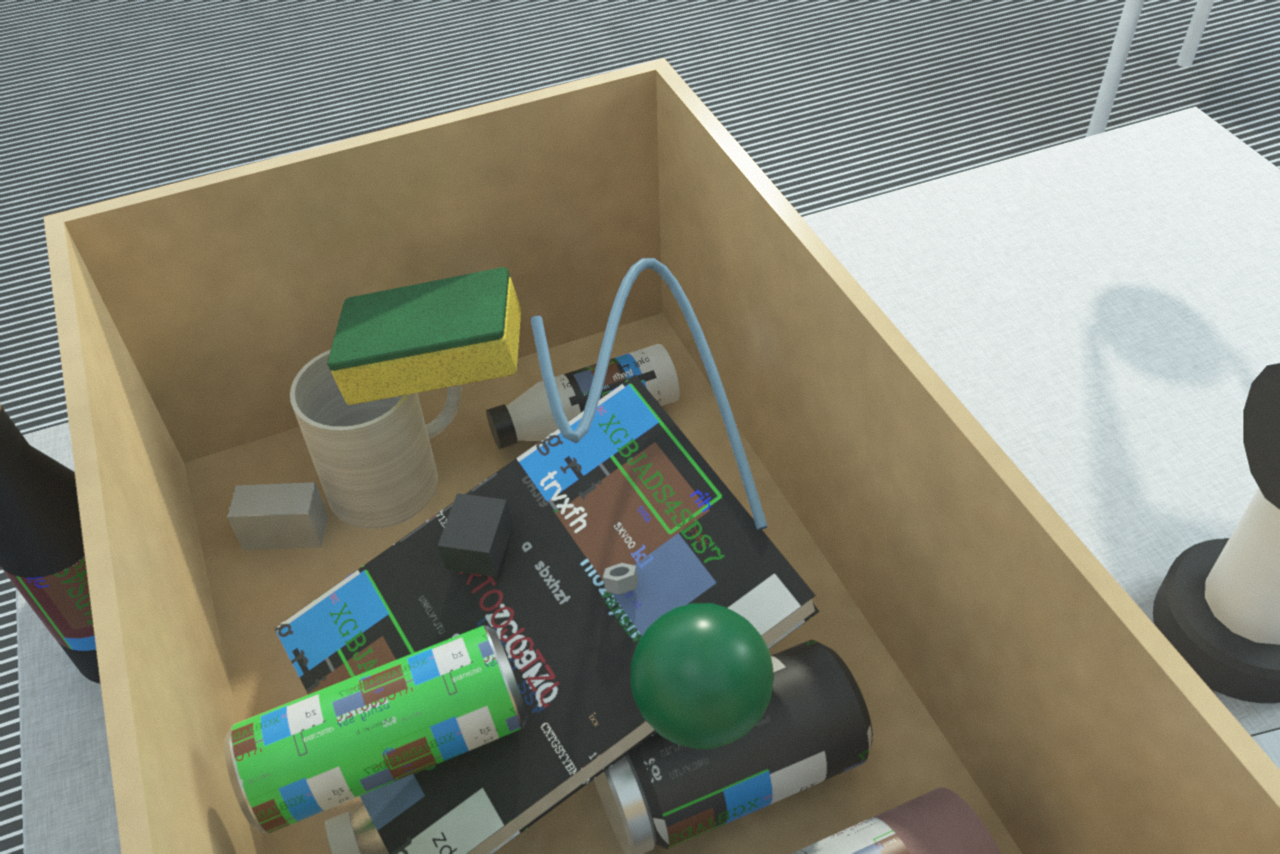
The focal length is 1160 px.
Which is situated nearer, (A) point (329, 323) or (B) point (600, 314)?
(A) point (329, 323)

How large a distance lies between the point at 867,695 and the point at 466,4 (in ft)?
7.198

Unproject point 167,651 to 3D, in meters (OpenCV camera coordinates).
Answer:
(-0.230, 0.109, 0.561)

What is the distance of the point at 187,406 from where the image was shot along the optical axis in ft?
2.636

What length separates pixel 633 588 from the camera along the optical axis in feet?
1.938

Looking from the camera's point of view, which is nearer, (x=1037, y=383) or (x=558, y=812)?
(x=558, y=812)

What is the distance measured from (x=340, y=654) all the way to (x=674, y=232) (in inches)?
15.32

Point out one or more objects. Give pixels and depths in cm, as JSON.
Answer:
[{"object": "block", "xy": [278, 516], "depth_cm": 75.5}, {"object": "mug", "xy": [370, 455], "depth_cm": 73.7}]

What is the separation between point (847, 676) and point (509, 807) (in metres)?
0.192

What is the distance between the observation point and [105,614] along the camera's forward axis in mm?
489

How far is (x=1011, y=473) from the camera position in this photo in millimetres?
525

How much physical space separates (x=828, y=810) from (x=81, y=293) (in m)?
0.513

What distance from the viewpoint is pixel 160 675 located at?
0.528 m

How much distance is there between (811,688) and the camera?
2.021 ft

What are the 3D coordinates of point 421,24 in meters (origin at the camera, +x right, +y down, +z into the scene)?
(-0.468, -0.863, 2.475)

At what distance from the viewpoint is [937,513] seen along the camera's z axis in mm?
592

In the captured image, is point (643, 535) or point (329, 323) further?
point (329, 323)

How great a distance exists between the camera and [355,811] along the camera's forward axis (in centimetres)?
61.5
